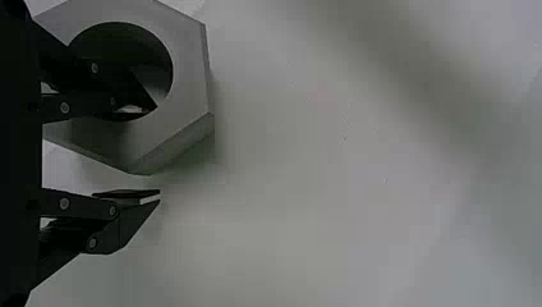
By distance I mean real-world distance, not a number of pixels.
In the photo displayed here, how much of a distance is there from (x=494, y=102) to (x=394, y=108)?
0.101m

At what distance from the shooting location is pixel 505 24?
10.43 inches

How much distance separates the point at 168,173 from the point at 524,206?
11.85 inches

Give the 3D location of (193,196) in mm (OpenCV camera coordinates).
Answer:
(-55, 28, 194)

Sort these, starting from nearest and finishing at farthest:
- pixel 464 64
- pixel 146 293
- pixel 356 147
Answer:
pixel 146 293 < pixel 356 147 < pixel 464 64

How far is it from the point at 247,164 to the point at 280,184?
2.9 centimetres

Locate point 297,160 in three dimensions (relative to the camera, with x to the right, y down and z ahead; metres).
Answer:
(0.019, 0.003, 0.212)

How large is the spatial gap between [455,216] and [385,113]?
0.344ft

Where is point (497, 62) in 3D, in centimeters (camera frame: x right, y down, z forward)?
(21.3, -8.9, 25.7)

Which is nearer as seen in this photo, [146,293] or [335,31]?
[146,293]

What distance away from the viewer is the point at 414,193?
0.740 feet

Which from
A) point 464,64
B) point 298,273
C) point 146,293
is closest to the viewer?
point 146,293

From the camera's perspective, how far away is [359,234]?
0.213m

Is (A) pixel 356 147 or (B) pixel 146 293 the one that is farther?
(A) pixel 356 147

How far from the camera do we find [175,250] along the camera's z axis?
0.187 m

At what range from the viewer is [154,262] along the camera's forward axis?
0.183 meters

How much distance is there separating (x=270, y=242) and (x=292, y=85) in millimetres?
122

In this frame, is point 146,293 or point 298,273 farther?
point 298,273

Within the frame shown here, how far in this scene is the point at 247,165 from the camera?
0.669ft

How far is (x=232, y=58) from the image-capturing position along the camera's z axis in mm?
214

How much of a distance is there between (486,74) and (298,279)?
0.250 m

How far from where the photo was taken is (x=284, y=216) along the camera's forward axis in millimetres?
204

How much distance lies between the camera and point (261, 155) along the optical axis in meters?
0.207
